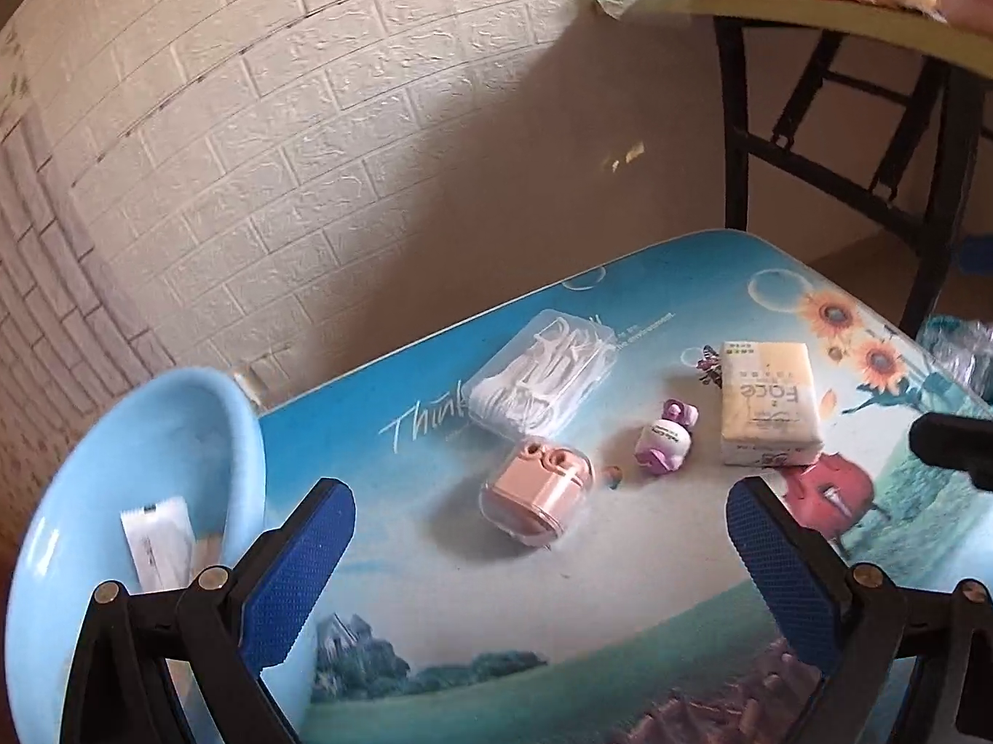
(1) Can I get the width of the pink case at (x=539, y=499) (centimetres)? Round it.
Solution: Maybe 4 centimetres.
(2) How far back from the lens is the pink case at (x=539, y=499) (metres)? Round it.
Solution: Somewhere near 0.17 metres.
